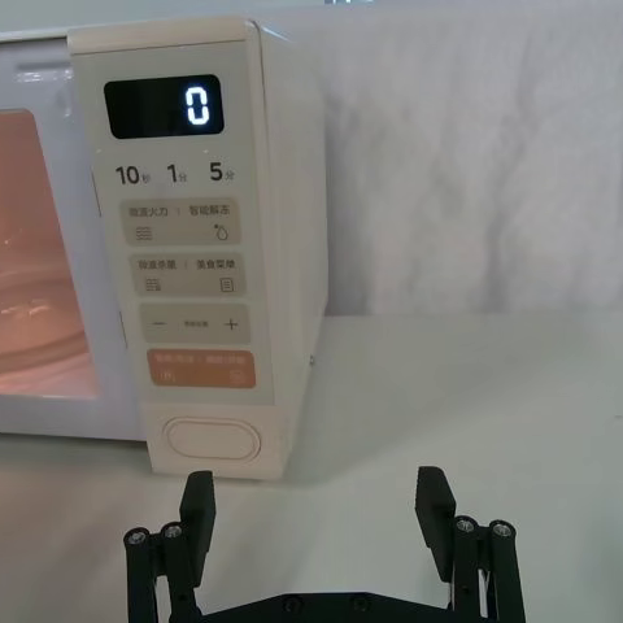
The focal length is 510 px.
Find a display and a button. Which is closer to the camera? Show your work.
Display: pixel (166, 107), depth ≈ 21.8 cm
Button: pixel (214, 438), depth ≈ 28.8 cm
Compare the depths: 21.8 < 28.8
Closer to the camera: display
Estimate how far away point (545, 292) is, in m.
0.580
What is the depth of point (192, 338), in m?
0.263
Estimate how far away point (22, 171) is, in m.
0.542
